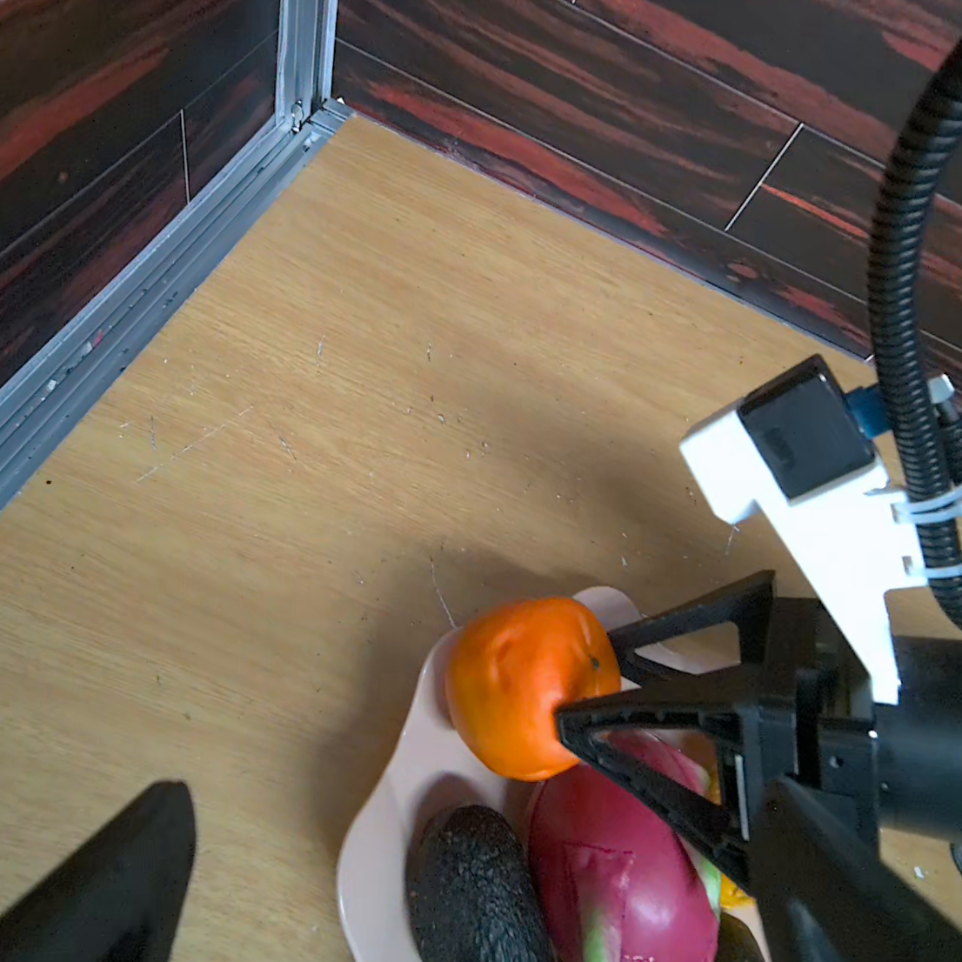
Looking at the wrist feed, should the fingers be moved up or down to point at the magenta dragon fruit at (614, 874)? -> Down.
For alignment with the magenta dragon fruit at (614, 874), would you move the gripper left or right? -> Right.
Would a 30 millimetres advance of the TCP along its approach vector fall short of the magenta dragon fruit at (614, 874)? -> Yep.
